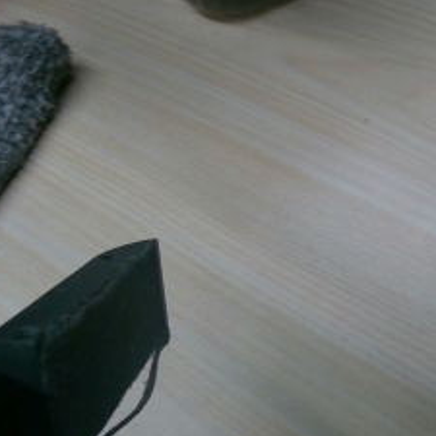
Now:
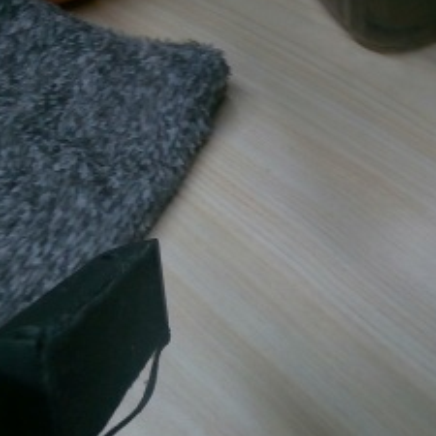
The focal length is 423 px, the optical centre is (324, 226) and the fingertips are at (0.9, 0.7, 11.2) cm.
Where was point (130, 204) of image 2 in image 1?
out of view
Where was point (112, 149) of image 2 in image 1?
out of view
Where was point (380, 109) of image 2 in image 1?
[222, 71]
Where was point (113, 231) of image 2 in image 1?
out of view
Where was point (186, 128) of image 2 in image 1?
[24, 105]
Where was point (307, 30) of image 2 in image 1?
[153, 8]
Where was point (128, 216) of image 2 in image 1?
out of view
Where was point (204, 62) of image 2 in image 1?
[36, 41]
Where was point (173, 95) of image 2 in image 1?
[5, 74]
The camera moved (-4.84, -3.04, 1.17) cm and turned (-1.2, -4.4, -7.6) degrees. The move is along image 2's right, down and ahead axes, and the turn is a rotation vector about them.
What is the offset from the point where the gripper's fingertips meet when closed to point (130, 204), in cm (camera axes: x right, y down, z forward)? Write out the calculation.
In image 1: out of view, so can't triangulate
Depth by eye ≈ 15.6 cm
Right of the camera = (x − centre x) × depth / focal length = (130 − 324) × 15.6 / 423 = -7.2 cm
Down from the camera = (y − centre y) × depth / focal length = (204 − 226) × 15.6 / 423 = -0.8 cm
From the fingertips = (right, down, depth) − fingertips = (-7.2, -0.8, 15.6) − (0.9, 0.7, 11.2) = (-8.1, -1.5, 4.4) cm
Would closing now pinch that exact spot? no
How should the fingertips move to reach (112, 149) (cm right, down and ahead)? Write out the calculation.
In image 1: out of view, so can't triangulate
Depth by eye ≈ 16.8 cm
Right of the camera = (x − centre x) × depth / focal length = (112 − 324) × 16.8 / 423 = -8.4 cm
Down from the camera = (y − centre y) × depth / focal length = (149 − 226) × 16.8 / 423 = -3.1 cm
From the fingertips = (right, down, depth) − fingertips = (-8.4, -3.1, 16.8) − (0.9, 0.7, 11.2) = (-9.3, -3.8, 5.6) cm
Would closing now pinch that exact spot? no
